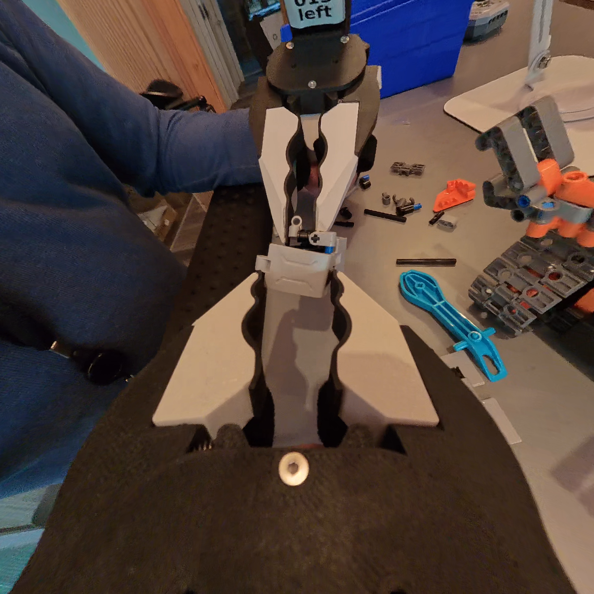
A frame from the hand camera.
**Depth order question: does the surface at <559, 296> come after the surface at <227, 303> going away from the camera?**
yes

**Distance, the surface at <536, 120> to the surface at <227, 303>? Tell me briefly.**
About 15.3 cm.

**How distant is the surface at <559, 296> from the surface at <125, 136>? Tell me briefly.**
~44.4 cm

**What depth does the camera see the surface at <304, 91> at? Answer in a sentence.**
It's about 17.8 cm away.

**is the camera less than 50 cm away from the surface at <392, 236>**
yes

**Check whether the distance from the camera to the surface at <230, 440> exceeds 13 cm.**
no

